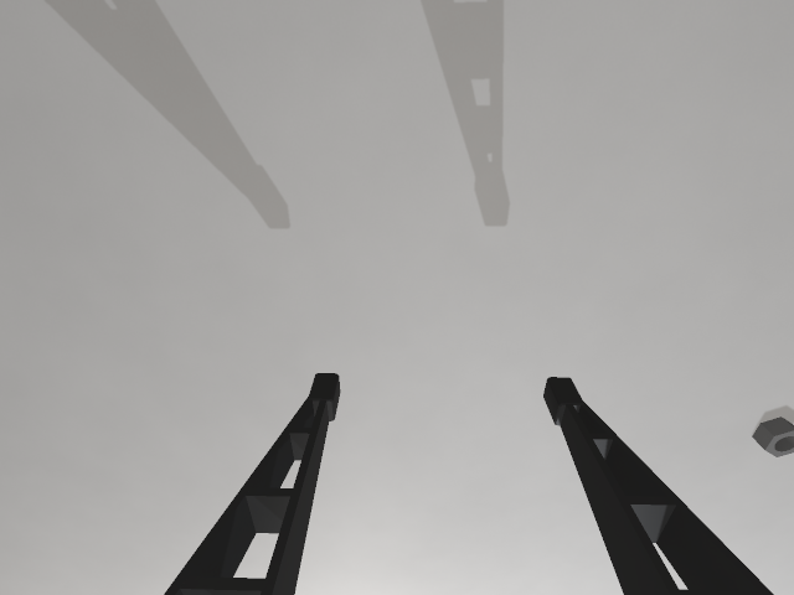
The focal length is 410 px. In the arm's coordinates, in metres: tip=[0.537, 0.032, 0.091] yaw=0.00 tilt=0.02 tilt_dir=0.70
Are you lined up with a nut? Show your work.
Nut: pixel (773, 434)
Where the gripper would land: (432, 316)
Error right in the picture ~ 0.195 m
Error up in the picture ~ -0.071 m
Picture right, in the arm's axes = (cos(yaw), sin(yaw)) = (cos(0.00), sin(0.00)) = (1.000, 0.000)
Picture up, in the arm's axes = (-sin(yaw), cos(yaw)) = (0.000, 1.000)
Move = error right * picture right + error up * picture up = 0.195 * (1.000, 0.000) + (-0.071) * (0.000, 1.000) = (0.195, -0.071) m
Goal = tip + move = (0.537, 0.032) + (0.195, -0.071) = (0.732, -0.039) m
Distance to move = sqrt(0.195**2 + (-0.071)**2) = 0.208 m
Lined up (within 0.02 m)? 0.208 >= 0.02, so no
